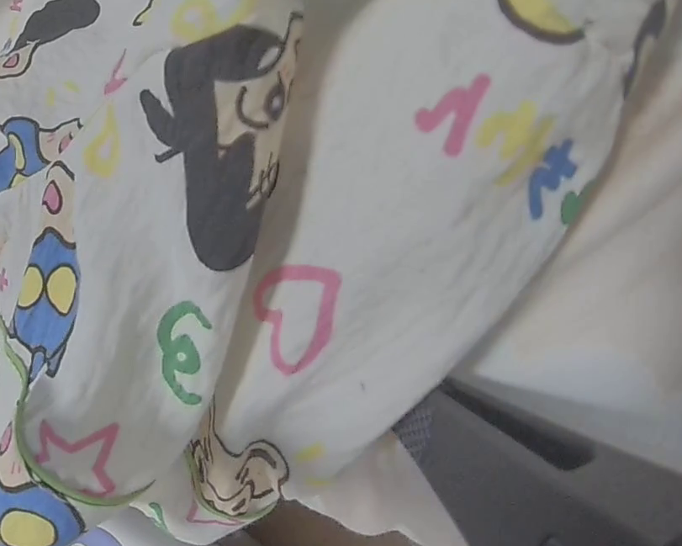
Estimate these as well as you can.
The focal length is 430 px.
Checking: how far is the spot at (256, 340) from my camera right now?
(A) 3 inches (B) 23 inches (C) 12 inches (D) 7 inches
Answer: (A)
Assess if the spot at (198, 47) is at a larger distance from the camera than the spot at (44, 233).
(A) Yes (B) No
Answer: (B)
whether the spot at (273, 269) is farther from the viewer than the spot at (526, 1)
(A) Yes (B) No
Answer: (A)
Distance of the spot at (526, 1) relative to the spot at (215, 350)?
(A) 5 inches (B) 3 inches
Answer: (B)
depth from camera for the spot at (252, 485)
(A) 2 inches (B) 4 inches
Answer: (B)
